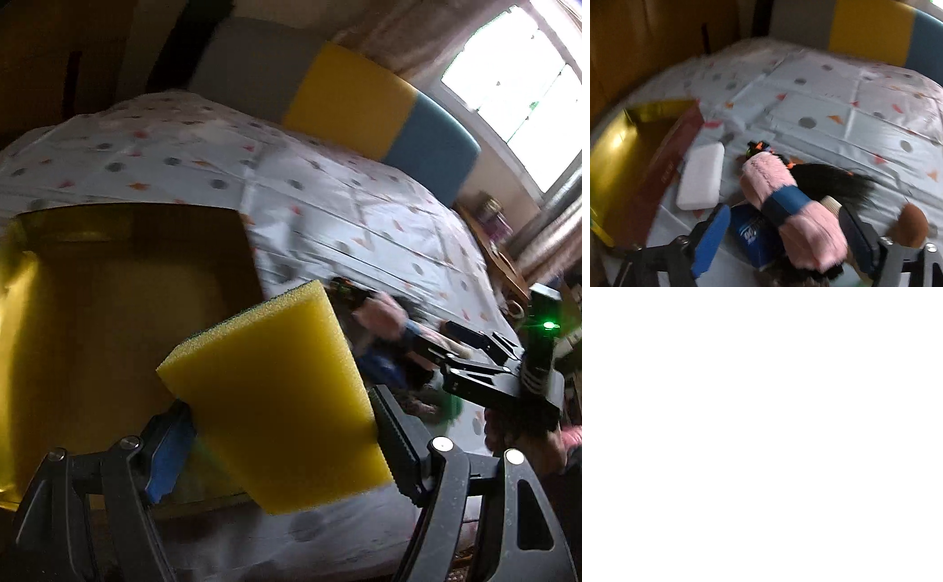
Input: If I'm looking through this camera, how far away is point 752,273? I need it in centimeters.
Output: 14.0 centimeters.
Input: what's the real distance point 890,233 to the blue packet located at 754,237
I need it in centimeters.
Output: 17.1 centimeters.
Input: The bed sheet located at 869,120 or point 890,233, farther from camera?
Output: The bed sheet located at 869,120.
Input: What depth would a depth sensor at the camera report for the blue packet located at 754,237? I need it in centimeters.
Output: 14.7 centimeters.
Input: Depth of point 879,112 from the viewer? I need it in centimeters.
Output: 31.8 centimeters.
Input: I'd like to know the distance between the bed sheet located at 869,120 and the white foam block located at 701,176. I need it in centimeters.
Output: 31.6 centimeters.
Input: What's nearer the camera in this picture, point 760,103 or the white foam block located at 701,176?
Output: The white foam block located at 701,176.
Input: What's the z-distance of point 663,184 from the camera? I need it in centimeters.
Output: 21.1 centimeters.
